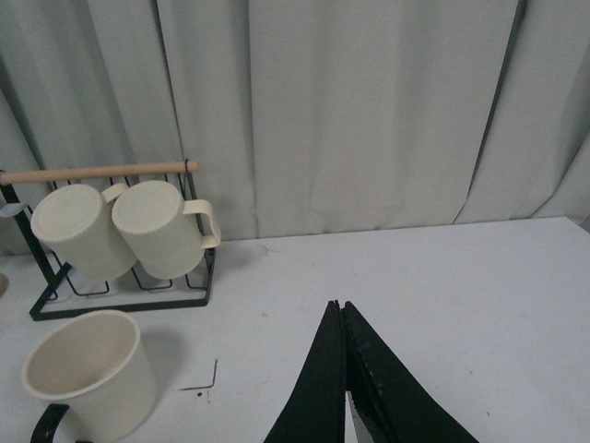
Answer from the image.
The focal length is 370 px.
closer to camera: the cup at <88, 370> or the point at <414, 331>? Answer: cup at <88, 370>
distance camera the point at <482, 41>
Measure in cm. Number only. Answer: 44.2
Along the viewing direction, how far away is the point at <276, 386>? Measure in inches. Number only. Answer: 15.0
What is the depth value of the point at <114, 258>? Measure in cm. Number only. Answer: 42.4
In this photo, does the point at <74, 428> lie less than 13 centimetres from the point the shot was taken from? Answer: no
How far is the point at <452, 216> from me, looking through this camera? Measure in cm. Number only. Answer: 61.4
